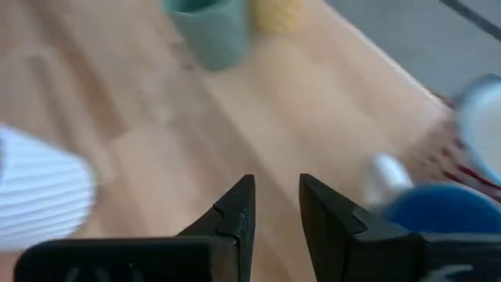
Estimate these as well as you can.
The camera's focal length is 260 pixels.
**If the goal is to get the blue mug at (438, 215) farther from the photo's vertical midline, should I tap its right or left side?**
Left.

**After applying np.flipud to the image, which would appear lower, the blue mug at (438, 215) or the white mug at (481, 124)?**
The white mug.

